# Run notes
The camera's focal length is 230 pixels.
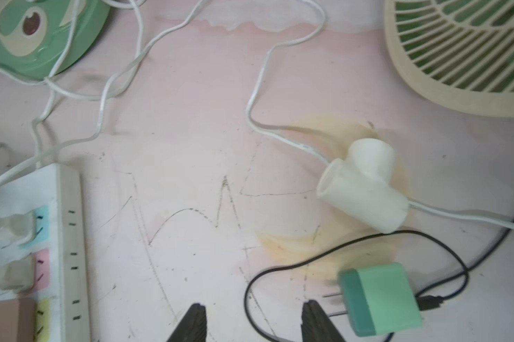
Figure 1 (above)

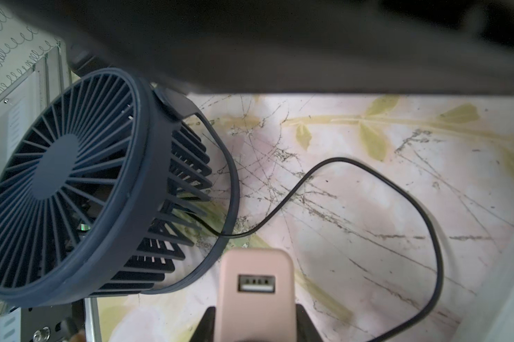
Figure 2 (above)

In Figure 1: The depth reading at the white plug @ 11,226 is 21.5 cm.
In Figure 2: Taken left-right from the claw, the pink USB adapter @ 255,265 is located 0.1 cm to the right.
